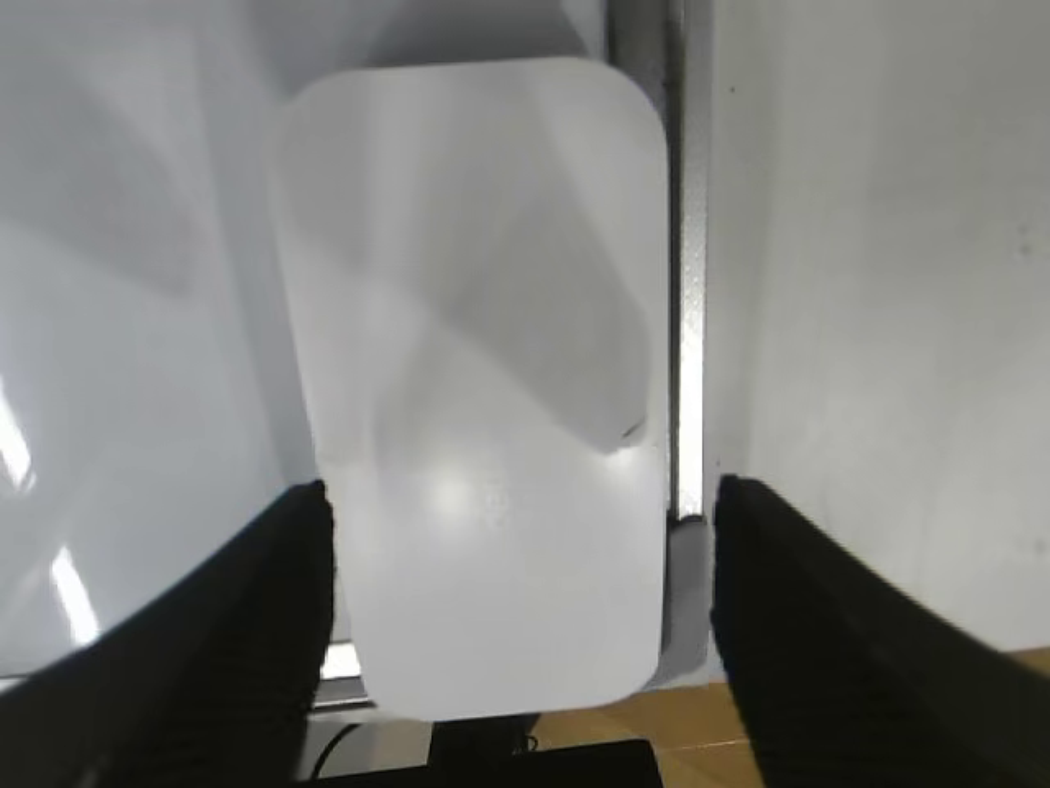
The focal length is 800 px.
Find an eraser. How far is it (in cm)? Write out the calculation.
Pixel: (478, 378)
Edge pixels: (306, 399), (666, 378)
Apparent size = sqrt((666 - 306)^2 + (399 - 378)^2) = 361 px
Actual size ≈ 6.1 cm
Depth = focal length * actual size / apparent size = 800 * 6.1 / 361 = 13.5 cm
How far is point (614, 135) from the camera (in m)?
0.12
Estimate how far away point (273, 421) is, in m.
0.17
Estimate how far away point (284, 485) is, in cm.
17.8
